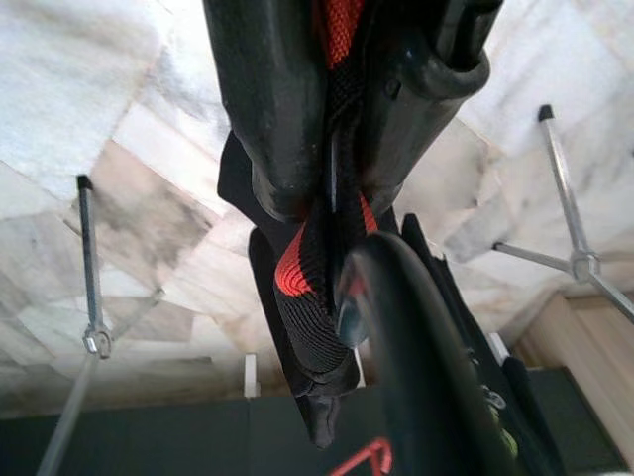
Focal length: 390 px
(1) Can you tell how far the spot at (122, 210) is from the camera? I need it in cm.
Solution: 100.9
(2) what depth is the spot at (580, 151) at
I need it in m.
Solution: 1.013
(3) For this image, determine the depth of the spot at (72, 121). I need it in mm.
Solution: 836
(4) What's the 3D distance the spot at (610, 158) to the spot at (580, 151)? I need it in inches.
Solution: 4.2
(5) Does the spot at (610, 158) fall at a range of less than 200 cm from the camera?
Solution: Yes
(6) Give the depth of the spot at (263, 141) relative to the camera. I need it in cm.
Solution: 6.2
